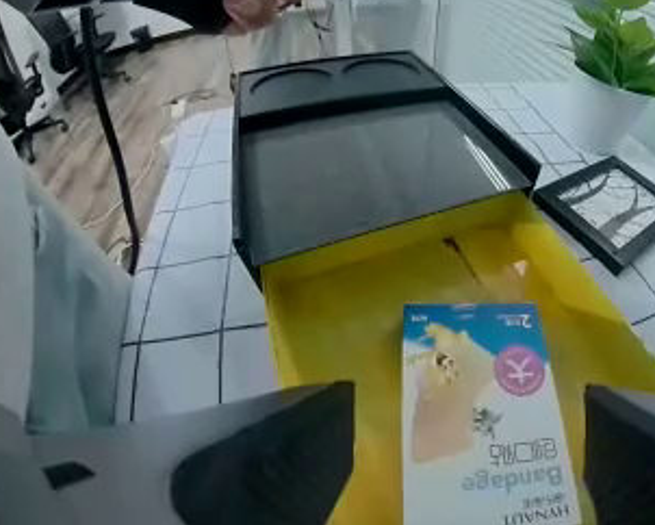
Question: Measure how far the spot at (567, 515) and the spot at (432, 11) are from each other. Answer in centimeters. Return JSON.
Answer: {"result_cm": 139.3}

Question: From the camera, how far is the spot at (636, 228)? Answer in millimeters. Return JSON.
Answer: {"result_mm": 215}

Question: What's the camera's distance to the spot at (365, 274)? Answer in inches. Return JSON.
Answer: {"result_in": 9.7}

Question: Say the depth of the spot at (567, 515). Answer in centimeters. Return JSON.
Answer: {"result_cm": 11.4}

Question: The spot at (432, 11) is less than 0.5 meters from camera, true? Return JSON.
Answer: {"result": false}

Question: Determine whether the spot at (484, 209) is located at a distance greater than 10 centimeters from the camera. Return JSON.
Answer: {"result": true}

